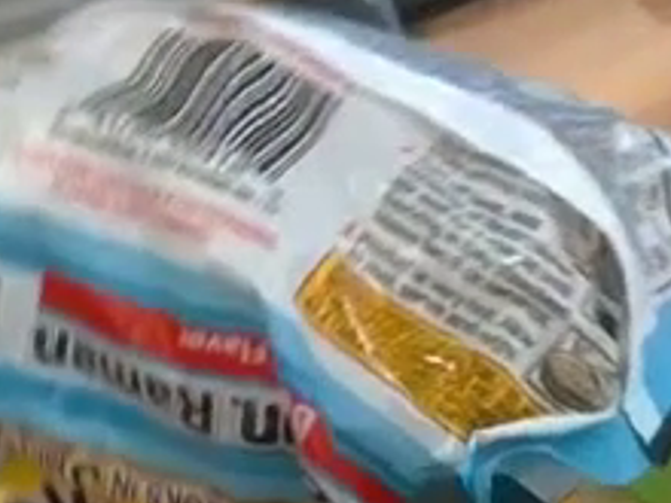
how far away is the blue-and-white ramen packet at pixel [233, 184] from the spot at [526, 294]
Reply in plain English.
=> From the spot at [526, 294] to the blue-and-white ramen packet at pixel [233, 184] it is 0.042 metres.
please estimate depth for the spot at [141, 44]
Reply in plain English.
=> The range from the camera to the spot at [141, 44] is 0.153 metres.
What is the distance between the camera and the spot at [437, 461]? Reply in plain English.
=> From where the picture was taken, the spot at [437, 461] is about 0.112 metres away.
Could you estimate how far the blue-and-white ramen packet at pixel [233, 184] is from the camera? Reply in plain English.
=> In this image, the depth of the blue-and-white ramen packet at pixel [233, 184] is roughly 0.135 metres.
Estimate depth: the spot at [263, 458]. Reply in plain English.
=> The range from the camera to the spot at [263, 458] is 0.126 metres.
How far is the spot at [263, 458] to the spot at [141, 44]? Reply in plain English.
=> The direct distance between the spot at [263, 458] and the spot at [141, 44] works out to 0.066 metres.
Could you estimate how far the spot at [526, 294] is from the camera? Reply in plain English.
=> Relative to the camera, the spot at [526, 294] sits at a depth of 0.124 metres.
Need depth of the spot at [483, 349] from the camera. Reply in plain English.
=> The spot at [483, 349] is at a depth of 0.120 metres.
